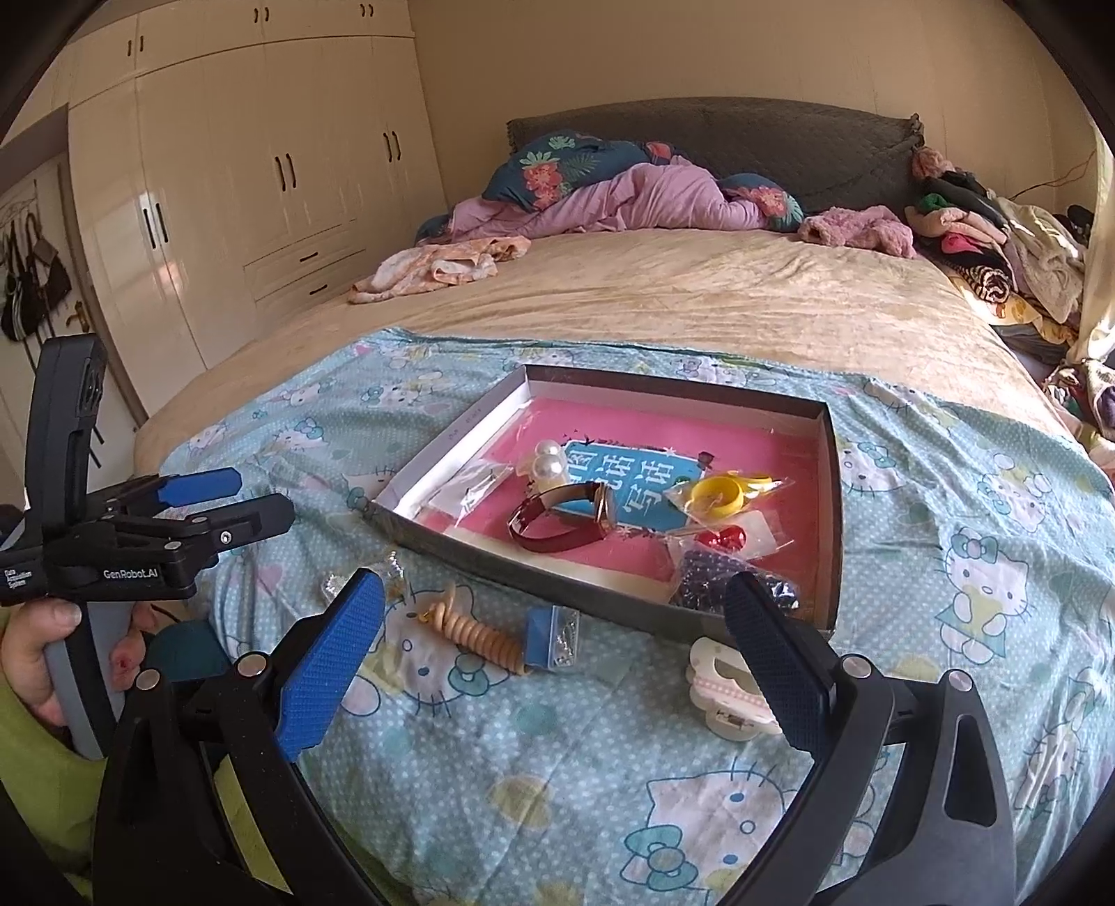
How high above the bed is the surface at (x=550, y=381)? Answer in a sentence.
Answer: The surface at (x=550, y=381) is 0.023 meters above the bed.
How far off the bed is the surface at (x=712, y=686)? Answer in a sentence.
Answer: Measured up from the bed, the surface at (x=712, y=686) is at 0.018 meters.
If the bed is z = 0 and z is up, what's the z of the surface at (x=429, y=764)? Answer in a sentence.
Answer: Relative to the bed, the height of the surface at (x=429, y=764) is 0.000 meters.
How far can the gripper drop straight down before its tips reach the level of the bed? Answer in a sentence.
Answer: The tool tip's height over the bed is 0.116 meters.
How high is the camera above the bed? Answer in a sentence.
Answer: The lens's height over the bed is 0.223 meters.
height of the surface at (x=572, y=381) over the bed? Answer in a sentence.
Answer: Relative to the bed, the height of the surface at (x=572, y=381) is 0.025 meters.
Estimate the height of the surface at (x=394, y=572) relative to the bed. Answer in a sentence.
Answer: Relative to the bed, the height of the surface at (x=394, y=572) is 0.017 meters.
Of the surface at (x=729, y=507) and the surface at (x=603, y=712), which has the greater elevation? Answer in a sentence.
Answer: Of the surface at (x=729, y=507) and the surface at (x=603, y=712), the surface at (x=729, y=507) is higher.
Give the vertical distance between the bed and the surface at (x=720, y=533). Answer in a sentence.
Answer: Measured up from the bed, the surface at (x=720, y=533) is at 0.025 meters.
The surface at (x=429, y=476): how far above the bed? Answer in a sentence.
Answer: Measured up from the bed, the surface at (x=429, y=476) is at 0.021 meters.
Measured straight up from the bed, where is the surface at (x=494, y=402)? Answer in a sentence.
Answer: Relative to the bed, the height of the surface at (x=494, y=402) is 0.027 meters.
